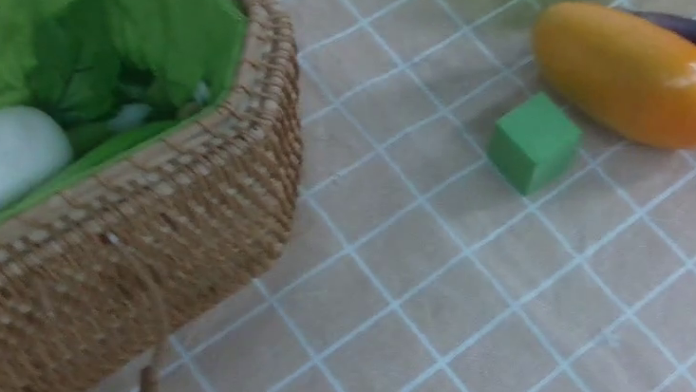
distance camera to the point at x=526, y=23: 0.539 metres.
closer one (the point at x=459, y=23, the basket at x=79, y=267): The basket at x=79, y=267.
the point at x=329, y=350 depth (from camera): 0.420 metres.
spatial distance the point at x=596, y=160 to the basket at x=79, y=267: 0.291 metres.
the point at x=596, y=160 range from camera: 0.486 metres.
